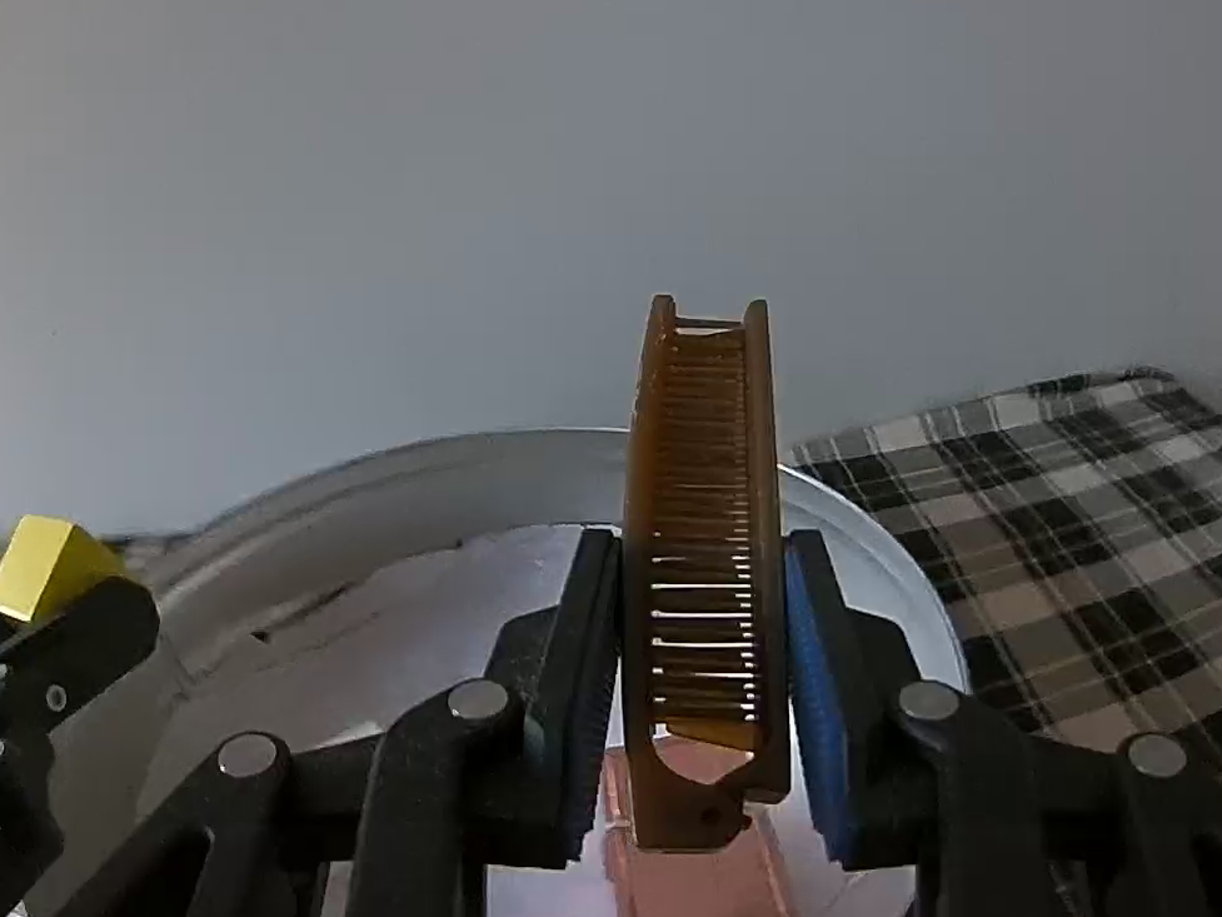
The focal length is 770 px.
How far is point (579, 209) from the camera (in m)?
0.336
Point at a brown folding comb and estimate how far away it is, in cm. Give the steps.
Position in the image: (702, 518)
Opposite edges: (625, 574), (782, 570)
Span in the image = sqrt((782 - 625)**2 + (574 - 570)**2) = 157 px
Actual span ~ 2.5 cm
Depth = focal length * actual span / span in the image = 770 * 2.5 / 157 = 12.3 cm
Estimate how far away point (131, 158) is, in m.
0.292
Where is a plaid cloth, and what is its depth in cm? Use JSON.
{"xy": [1133, 568], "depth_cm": 26.5}
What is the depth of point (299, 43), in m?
0.288
